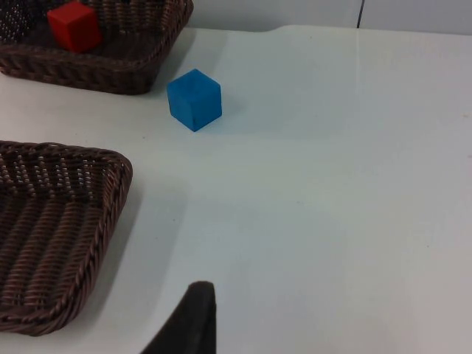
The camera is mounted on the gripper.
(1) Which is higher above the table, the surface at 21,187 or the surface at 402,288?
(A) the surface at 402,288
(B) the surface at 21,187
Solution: (B)
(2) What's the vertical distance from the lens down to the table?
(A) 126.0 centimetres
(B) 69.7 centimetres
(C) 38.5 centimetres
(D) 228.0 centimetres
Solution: (C)
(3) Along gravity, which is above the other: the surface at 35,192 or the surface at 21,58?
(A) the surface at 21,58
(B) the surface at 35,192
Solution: (A)
